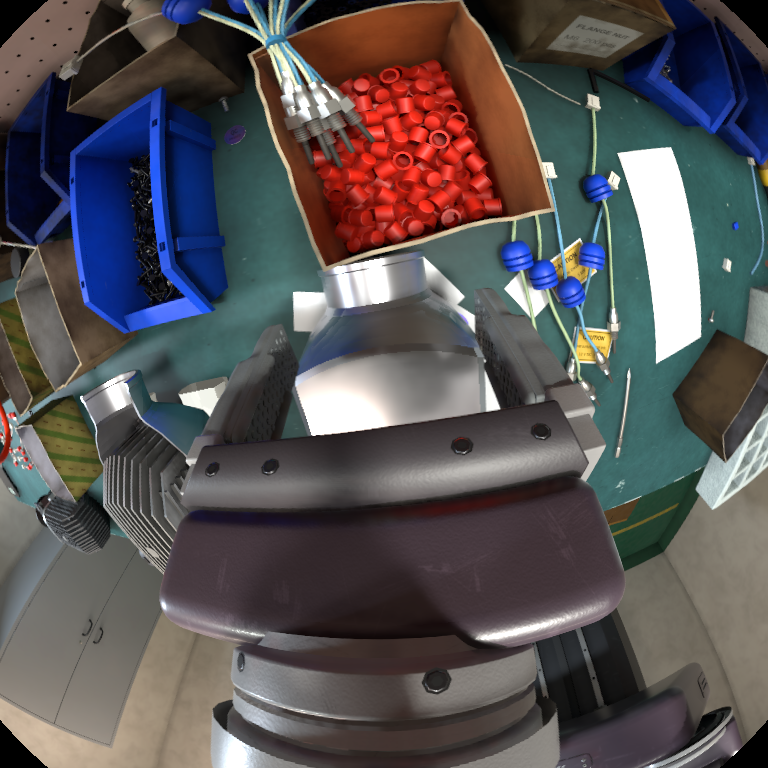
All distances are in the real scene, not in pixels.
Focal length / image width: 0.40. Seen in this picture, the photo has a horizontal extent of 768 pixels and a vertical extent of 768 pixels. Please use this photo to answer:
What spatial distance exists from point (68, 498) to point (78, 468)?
5.6 cm

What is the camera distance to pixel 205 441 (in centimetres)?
8.8

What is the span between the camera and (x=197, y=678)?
1458 millimetres

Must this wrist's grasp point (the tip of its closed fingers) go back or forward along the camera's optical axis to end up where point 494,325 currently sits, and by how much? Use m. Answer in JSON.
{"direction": "back", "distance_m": 0.040}

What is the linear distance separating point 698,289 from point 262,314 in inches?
17.38

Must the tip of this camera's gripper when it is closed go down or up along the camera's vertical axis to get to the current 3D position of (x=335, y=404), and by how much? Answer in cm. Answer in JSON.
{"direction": "down", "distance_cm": 4.0}

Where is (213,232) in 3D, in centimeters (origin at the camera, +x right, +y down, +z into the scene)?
(-13.0, -11.5, 18.9)

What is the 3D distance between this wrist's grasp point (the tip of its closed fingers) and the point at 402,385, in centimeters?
4.0

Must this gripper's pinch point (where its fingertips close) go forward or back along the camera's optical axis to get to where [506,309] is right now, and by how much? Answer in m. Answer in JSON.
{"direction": "back", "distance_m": 0.032}

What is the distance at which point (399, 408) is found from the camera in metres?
0.183

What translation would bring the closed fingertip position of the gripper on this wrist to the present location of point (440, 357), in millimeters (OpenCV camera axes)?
(34, 13, 19)

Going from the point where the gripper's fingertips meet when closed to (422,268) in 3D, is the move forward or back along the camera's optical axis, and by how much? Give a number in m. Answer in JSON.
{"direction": "forward", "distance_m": 0.046}

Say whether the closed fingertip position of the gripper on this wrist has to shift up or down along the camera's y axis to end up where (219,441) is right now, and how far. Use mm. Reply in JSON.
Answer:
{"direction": "down", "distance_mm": 46}

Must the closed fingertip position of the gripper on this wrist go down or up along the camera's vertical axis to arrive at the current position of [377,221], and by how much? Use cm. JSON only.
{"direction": "up", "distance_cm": 7.2}

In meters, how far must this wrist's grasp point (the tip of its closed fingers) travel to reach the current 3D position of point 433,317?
0.044

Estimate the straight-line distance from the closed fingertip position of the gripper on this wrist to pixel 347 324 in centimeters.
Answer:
4.0

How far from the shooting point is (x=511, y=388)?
103 mm

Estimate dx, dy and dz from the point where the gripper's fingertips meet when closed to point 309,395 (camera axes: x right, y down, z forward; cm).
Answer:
(-4.3, 3.5, 3.3)

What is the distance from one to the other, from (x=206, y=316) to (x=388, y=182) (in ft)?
0.591

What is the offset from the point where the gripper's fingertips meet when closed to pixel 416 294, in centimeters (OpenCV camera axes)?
(2.3, -3.1, 4.3)
